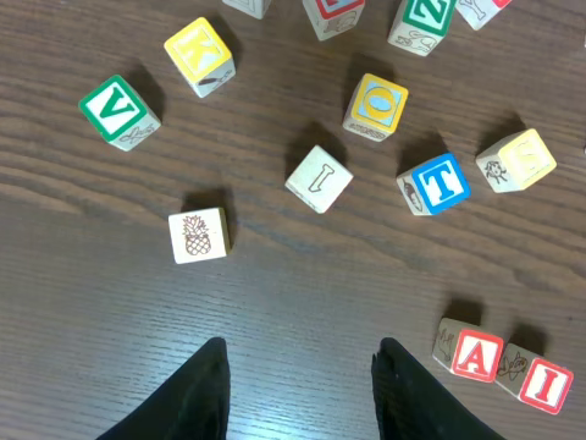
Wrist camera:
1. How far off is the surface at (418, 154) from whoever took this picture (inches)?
10.9 inches
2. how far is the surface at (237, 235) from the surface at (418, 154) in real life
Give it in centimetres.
13.7 centimetres
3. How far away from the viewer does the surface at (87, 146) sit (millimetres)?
263 millimetres
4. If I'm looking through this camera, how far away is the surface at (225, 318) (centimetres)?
26.8 centimetres
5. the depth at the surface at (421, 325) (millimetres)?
276 millimetres
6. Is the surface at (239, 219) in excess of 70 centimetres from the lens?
nope
